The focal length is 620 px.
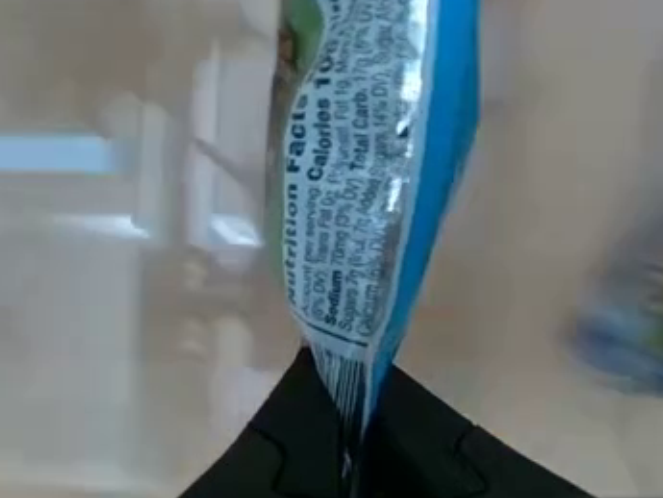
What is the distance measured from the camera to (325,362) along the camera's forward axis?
9.2 centimetres

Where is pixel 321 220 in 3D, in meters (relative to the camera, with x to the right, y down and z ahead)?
(-0.002, -0.004, 0.090)

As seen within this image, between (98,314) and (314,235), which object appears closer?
(314,235)

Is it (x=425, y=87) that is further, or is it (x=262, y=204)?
(x=262, y=204)

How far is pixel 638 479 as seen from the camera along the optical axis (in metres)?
0.16

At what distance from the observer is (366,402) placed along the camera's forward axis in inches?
3.24

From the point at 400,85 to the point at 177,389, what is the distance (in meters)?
0.11

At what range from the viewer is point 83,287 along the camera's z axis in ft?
0.54

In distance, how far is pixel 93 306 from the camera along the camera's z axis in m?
0.17

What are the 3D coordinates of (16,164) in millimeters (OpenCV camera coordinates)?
(-87, -23, 164)

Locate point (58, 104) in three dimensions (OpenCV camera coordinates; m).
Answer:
(-0.074, -0.039, 0.163)

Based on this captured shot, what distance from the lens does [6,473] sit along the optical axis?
171mm

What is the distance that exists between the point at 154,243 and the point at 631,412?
128mm

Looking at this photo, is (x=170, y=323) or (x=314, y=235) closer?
(x=314, y=235)

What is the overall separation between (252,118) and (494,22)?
0.06 m

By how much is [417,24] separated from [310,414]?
0.05 metres

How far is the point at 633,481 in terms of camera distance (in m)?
0.16

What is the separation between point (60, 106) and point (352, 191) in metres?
0.11

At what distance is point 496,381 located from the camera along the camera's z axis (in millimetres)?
161

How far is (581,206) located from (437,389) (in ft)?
0.19

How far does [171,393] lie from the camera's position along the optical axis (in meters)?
0.17
